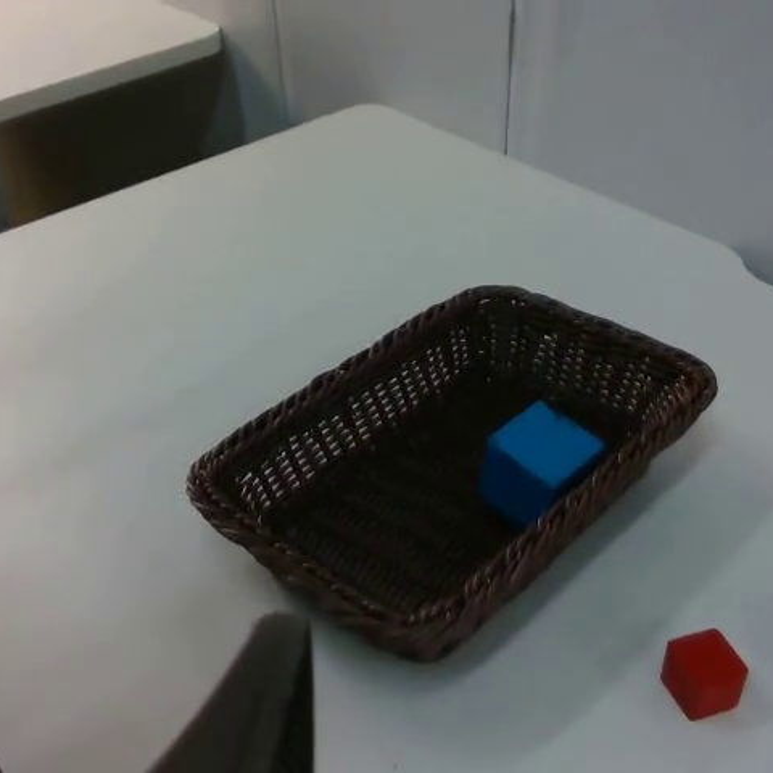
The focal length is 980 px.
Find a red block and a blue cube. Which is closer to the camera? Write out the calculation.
Red block: at (702, 669), depth ≈ 48.5 cm
Blue cube: at (541, 451), depth ≈ 55.8 cm
Comparison: 48.5 < 55.8
Closer to the camera: red block
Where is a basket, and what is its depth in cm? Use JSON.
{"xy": [348, 487], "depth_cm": 62.0}
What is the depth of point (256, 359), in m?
0.750
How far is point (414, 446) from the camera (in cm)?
64.9
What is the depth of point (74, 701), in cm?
51.6
